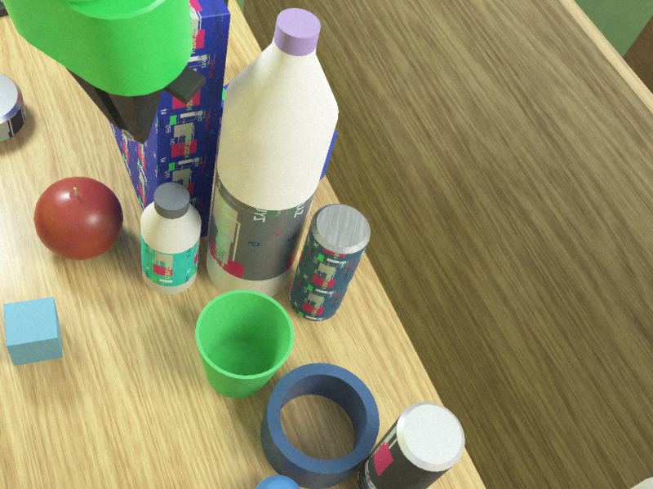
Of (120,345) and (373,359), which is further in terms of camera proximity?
(373,359)

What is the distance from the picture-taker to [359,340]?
0.711 meters

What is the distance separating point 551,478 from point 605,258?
15.41 inches

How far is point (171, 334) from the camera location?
0.674 meters

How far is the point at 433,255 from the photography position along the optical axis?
4.006ft

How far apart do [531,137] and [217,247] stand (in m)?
0.473

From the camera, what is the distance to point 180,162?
2.048ft

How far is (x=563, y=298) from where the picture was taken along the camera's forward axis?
3.086 ft

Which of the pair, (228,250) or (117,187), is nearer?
(228,250)

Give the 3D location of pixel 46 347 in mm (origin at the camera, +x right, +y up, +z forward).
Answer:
(-243, -89, 617)

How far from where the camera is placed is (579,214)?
2.875ft

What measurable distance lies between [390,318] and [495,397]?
49.6 cm

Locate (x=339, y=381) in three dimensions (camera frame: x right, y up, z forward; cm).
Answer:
(1.1, -12.2, 63.5)

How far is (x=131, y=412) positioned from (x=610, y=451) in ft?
2.071

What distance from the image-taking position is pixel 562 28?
2.724 feet

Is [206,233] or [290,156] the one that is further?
[206,233]

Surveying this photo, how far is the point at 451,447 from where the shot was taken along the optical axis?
52.5 cm
